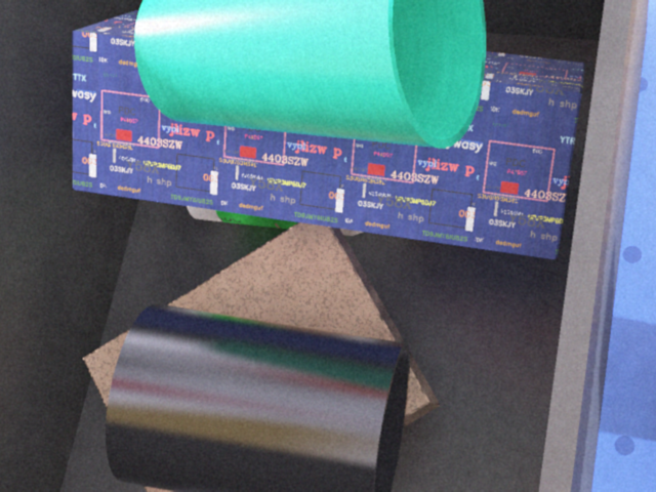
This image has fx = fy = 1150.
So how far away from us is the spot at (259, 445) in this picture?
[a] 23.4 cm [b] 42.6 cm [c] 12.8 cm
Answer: b
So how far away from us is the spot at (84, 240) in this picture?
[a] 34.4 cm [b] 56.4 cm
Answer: b
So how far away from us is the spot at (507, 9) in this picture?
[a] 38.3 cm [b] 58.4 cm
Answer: b
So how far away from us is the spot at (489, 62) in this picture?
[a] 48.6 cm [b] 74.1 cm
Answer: a
